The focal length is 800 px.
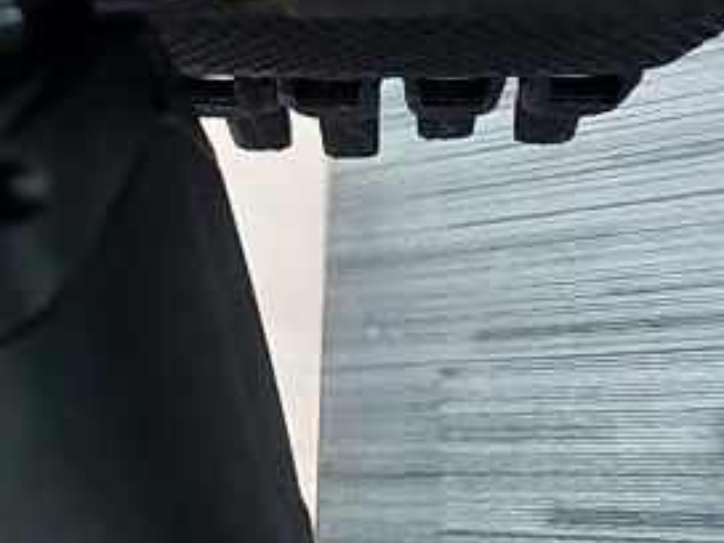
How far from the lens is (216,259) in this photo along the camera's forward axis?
0.217ft

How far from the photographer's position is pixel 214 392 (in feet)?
0.214

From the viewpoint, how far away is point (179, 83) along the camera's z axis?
0.066 meters

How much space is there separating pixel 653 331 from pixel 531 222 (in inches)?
5.30

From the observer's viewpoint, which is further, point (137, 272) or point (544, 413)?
point (544, 413)

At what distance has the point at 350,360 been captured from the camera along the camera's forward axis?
71.1cm

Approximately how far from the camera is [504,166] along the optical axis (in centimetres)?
67.5

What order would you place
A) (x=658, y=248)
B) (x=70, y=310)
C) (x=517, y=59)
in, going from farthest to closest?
(x=658, y=248)
(x=517, y=59)
(x=70, y=310)

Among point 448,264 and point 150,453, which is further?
point 448,264

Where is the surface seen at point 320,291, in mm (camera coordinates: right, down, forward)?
(-37, 18, 729)

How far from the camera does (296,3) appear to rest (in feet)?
0.210

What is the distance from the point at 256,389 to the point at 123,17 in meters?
0.032

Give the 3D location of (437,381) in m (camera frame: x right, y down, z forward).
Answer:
(0.064, 0.093, 0.665)

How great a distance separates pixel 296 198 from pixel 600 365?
30.2cm

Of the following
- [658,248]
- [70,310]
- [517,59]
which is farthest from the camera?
[658,248]

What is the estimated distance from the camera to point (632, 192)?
2.022 feet

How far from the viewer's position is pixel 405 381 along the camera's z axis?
68.0cm

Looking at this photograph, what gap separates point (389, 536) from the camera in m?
0.657

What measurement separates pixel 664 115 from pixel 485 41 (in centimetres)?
59.6

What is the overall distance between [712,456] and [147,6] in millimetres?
573

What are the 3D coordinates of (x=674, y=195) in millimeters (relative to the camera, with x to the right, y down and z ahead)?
(238, -58, 600)

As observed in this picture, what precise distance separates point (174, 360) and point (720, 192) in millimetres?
597
